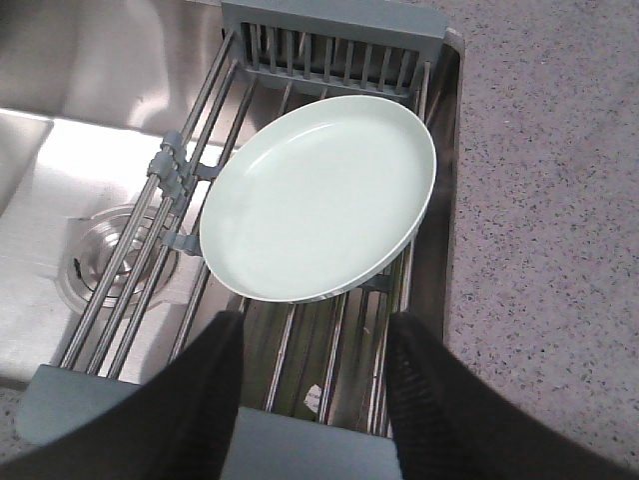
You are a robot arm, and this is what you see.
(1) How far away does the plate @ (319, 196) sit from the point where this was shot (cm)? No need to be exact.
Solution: 37 cm
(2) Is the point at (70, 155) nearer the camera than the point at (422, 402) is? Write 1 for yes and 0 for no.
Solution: 0
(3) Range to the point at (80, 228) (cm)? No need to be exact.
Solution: 50 cm
